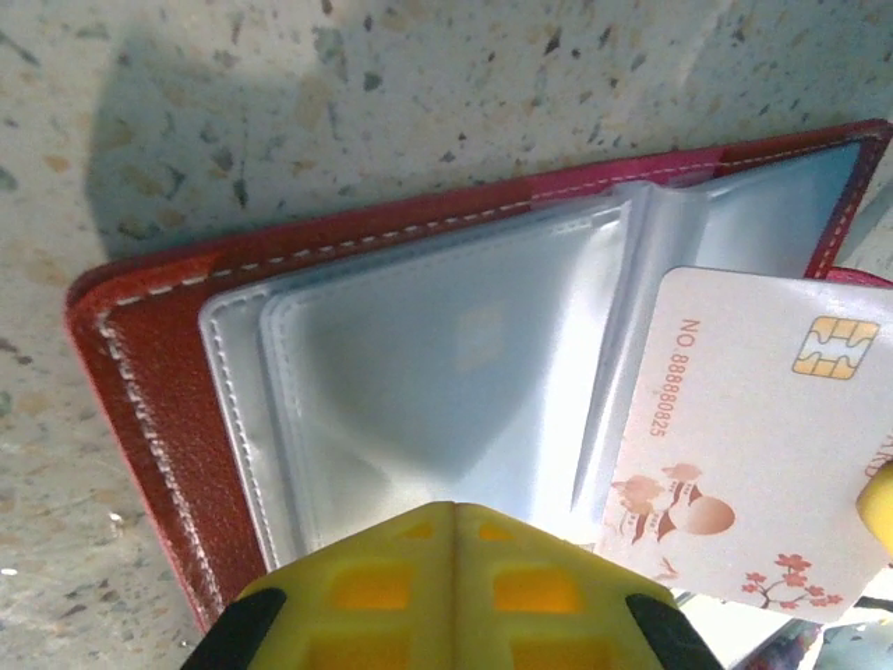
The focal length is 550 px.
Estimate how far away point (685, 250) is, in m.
0.09
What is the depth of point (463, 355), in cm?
7.9
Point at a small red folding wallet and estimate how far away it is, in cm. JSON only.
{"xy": [131, 310], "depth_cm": 5.5}
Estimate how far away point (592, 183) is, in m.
0.08
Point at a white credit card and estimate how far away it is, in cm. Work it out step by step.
Pixel: (758, 433)
Edge pixels: (632, 402), (881, 462)
Span in pixels = √((881 - 632)² + (462 - 402)²) = 256 px
True span ≈ 4.4 cm
Depth = focal length · true span / span in pixels = 550 · 4.4 / 256 = 9.5 cm
